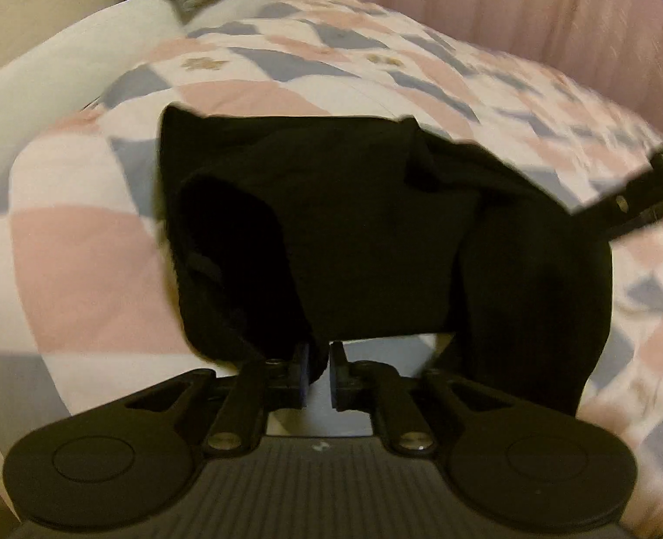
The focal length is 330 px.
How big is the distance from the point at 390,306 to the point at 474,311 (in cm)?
6.1

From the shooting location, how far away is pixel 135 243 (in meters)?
0.215

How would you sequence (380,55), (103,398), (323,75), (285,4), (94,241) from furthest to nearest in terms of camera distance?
1. (285,4)
2. (380,55)
3. (323,75)
4. (94,241)
5. (103,398)

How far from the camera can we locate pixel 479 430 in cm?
6.1

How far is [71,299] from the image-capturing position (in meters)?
0.175

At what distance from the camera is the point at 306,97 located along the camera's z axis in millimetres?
367

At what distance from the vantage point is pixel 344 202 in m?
0.226

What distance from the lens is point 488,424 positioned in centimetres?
6.3

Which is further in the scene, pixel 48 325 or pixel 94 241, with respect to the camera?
pixel 94 241

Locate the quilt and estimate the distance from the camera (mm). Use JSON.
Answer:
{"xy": [88, 262], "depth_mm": 191}

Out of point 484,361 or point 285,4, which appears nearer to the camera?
point 484,361

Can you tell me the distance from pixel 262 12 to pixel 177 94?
52.8 cm

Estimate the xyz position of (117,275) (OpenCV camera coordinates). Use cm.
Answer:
(-15.2, 0.4, 19.6)

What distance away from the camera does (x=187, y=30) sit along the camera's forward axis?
1.711 ft

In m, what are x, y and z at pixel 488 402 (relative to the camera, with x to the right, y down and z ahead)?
(0.043, 0.036, 0.077)

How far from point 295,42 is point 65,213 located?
1.711 feet

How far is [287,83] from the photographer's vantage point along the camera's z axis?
0.382 meters

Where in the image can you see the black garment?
(362,235)

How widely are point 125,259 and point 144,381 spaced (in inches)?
3.62
